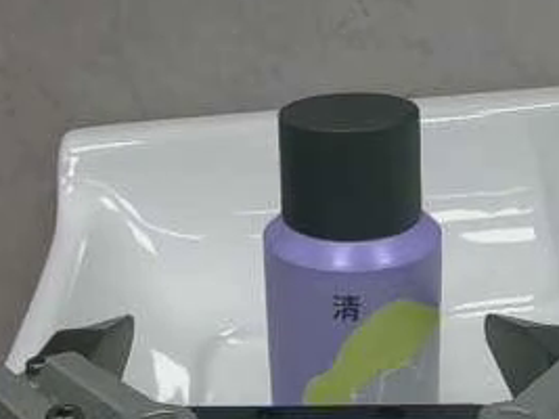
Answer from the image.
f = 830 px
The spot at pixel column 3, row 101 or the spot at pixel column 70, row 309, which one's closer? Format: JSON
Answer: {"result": "spot at pixel column 70, row 309"}
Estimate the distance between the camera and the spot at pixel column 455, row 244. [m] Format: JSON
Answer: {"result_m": 0.353}
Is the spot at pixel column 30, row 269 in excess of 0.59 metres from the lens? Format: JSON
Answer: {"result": false}
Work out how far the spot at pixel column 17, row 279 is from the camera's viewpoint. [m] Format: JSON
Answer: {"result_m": 0.403}
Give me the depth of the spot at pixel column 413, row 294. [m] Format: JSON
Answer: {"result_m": 0.193}
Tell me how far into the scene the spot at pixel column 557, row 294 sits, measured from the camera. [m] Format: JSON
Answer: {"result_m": 0.348}
